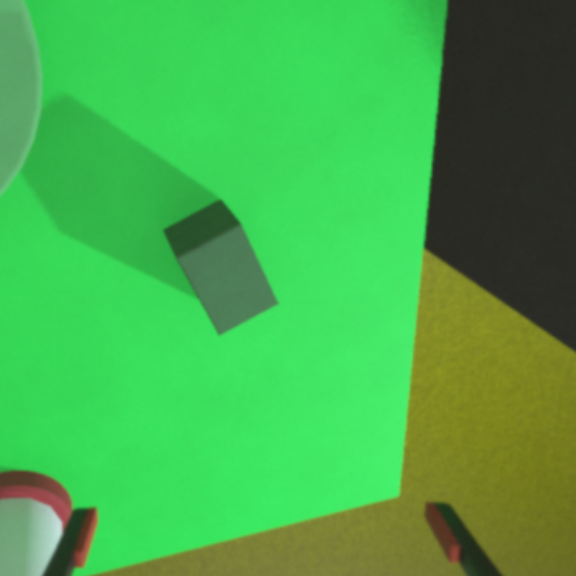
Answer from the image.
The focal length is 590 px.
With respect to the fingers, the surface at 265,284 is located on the right.
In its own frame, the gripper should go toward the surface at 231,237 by zero centimetres left and three centimetres up.
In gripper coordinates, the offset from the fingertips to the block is one centimetre left, two centimetres up and twenty-two centimetres forward.
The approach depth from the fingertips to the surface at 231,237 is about twenty-two centimetres.
